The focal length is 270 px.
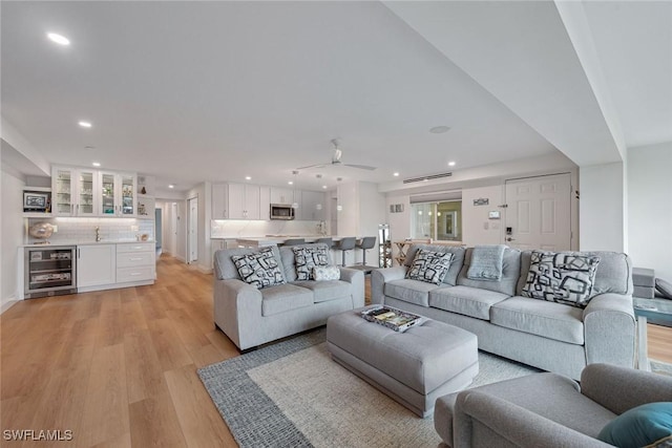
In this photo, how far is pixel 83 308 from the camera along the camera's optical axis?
12.9 ft

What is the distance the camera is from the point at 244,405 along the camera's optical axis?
71.4 inches

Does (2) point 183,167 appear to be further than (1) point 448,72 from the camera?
Yes

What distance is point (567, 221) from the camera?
15.1 feet

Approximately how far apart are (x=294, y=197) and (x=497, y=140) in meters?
5.74

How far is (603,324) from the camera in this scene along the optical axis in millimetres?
1898

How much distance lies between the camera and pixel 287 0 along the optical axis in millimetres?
1413

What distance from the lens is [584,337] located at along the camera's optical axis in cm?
196

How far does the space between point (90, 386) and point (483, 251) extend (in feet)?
12.3

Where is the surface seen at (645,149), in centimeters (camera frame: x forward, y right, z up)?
(403, 456, 110)

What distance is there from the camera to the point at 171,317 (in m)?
3.53

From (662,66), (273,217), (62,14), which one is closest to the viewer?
(62,14)

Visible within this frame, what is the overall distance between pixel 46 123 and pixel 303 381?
3852 millimetres

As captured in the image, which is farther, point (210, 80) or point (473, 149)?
point (473, 149)

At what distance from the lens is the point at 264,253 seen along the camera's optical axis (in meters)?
3.24

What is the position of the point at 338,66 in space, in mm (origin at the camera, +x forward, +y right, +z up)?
(2031, 20, 1171)

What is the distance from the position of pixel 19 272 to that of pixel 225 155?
12.3 feet

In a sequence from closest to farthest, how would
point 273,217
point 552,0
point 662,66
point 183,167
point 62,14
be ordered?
point 552,0, point 62,14, point 662,66, point 183,167, point 273,217

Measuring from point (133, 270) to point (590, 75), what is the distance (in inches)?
275

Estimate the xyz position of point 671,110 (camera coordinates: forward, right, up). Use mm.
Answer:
(2854, 3504, 1184)

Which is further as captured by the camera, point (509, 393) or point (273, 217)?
point (273, 217)

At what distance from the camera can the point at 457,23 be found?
49.5 inches

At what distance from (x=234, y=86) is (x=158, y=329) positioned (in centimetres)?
276
